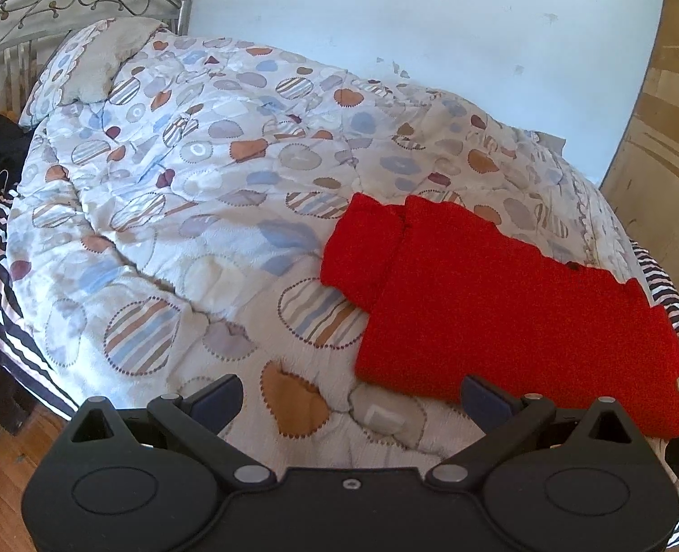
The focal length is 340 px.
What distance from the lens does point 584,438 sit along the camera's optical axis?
0.059 meters

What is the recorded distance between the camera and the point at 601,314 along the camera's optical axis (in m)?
0.311

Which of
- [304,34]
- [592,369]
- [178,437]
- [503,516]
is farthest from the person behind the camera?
[304,34]

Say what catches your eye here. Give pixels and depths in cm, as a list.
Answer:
- quilt (168, 219): 34.6 cm

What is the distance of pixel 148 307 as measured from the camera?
0.905ft

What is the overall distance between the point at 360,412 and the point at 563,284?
288 mm

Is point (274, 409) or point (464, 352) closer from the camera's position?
point (274, 409)

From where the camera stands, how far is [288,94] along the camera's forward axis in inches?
24.80

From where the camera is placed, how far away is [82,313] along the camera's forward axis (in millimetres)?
252

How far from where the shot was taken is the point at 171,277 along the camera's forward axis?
30.3cm

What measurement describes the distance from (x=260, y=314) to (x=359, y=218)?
146 millimetres

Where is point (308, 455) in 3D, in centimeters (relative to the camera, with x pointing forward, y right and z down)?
(20.6, -2.2, 12.1)

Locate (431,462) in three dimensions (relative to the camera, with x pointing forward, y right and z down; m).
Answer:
(0.207, 0.065, 0.132)

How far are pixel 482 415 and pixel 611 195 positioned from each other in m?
1.643

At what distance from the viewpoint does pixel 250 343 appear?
0.843 feet

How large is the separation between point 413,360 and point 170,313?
0.691 feet

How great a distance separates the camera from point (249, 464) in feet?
0.200

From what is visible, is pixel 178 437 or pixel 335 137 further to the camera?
pixel 335 137
